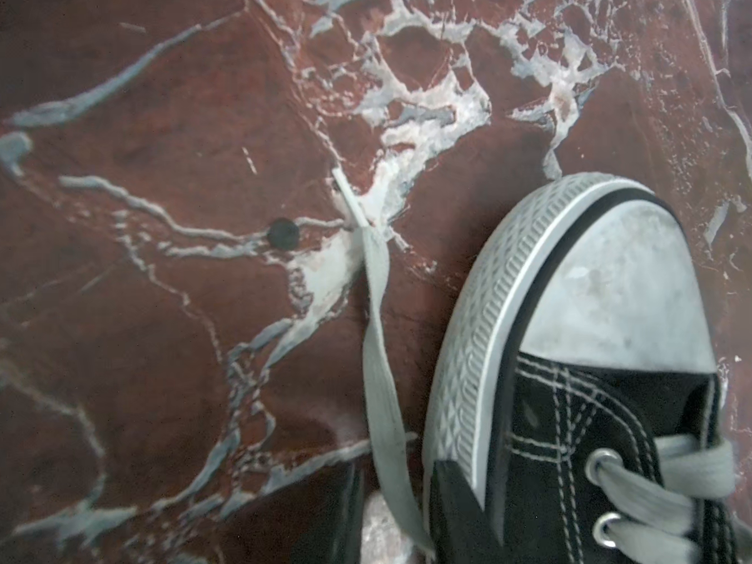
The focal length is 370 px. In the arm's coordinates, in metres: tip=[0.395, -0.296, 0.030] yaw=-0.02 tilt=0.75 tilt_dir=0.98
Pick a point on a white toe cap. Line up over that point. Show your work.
White toe cap: at (614, 290)
Going straight down, the gripper lands at: (381, 464)
Offset right in the image: about 0.055 m
Offset up in the image: about 0.045 m
Image right, in the arm's axes = (cos(yaw), sin(yaw)) = (cos(-0.02), sin(-0.02)) = (1.000, -0.020)
Image up, in the arm's axes = (-sin(yaw), cos(yaw)) = (0.020, 1.000)
Move = offset right * image right + offset up * image up = 0.055 * (1.000, -0.020) + 0.045 * (0.020, 1.000) = (0.056, 0.044) m
Goal = tip + move = (0.395, -0.296) + (0.056, 0.044) = (0.451, -0.252) m
Length of the move = sqrt(0.056^2 + 0.044^2) = 0.071 m
Lined up before moving (within 0.02 m)? 0.071 >= 0.02, so no
